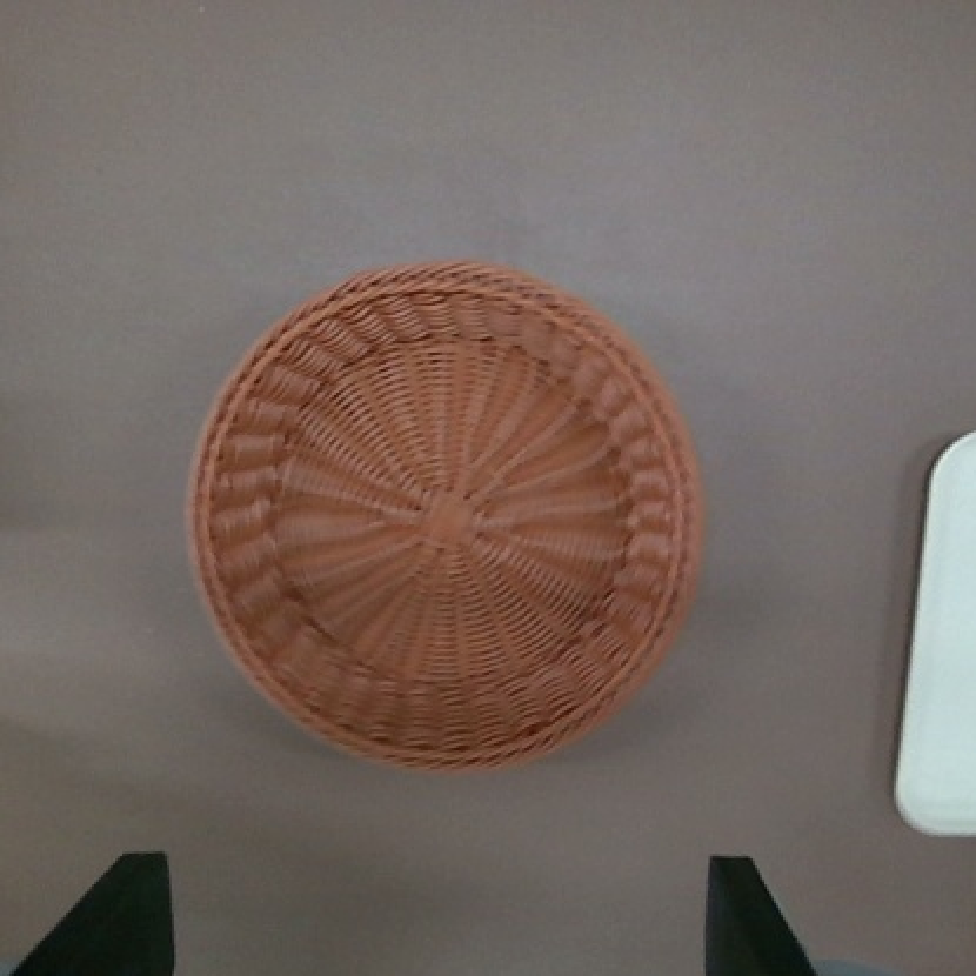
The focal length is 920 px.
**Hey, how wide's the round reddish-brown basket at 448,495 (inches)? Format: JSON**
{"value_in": 11.4}

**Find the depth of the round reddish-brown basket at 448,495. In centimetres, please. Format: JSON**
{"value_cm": 55.8}

